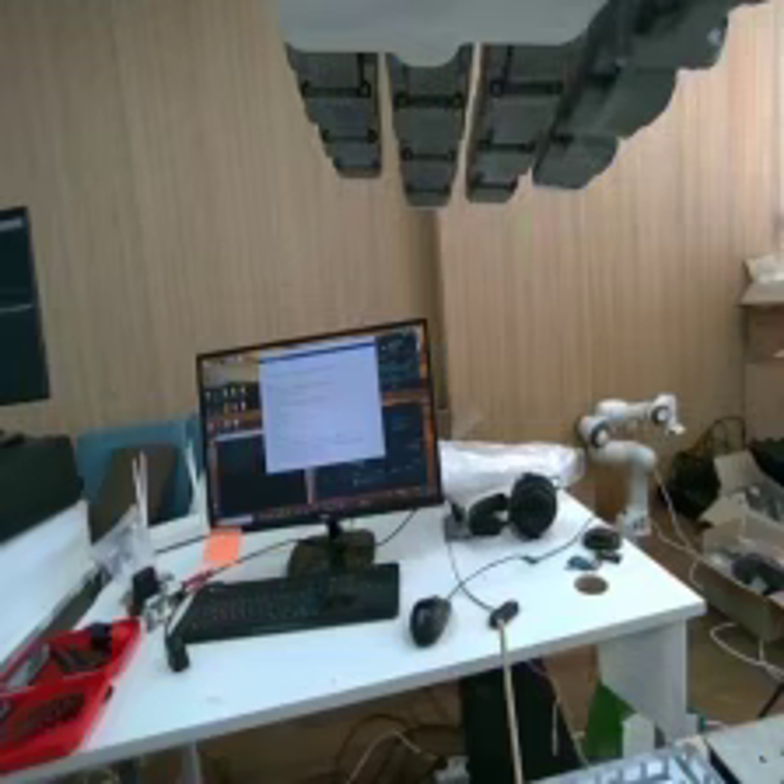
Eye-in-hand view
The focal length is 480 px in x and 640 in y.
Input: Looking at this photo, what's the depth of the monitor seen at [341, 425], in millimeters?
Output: approx. 1079 millimeters
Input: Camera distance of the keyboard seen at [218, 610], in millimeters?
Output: approx. 941 millimeters
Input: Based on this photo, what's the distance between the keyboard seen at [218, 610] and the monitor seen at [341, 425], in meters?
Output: approx. 0.377 meters
